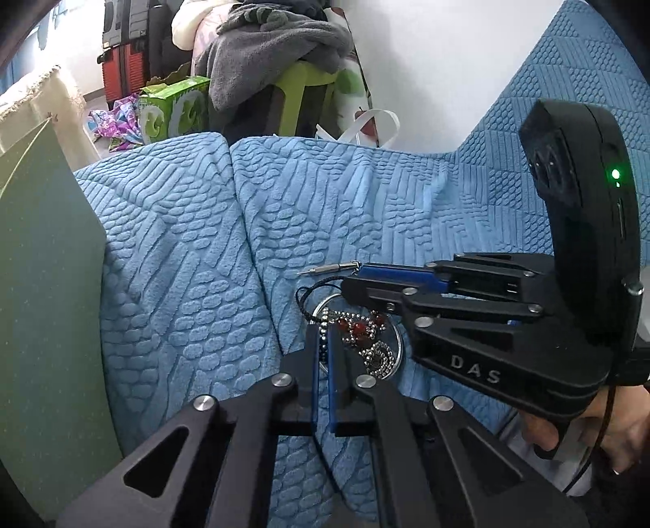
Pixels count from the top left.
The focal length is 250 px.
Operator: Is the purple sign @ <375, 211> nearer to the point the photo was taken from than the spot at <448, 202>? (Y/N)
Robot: not visible
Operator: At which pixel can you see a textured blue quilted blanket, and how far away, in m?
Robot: <175, 260>, 0.15 metres
